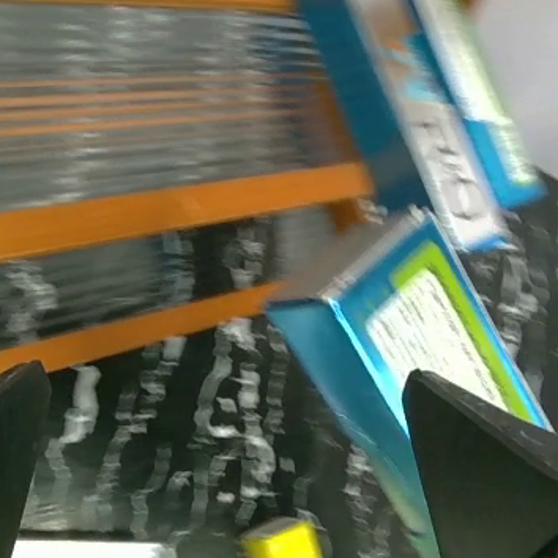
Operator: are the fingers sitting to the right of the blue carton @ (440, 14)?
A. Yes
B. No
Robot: B
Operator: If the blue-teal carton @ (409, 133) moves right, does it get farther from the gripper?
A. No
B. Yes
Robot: B
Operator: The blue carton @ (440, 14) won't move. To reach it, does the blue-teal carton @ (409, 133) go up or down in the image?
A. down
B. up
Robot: B
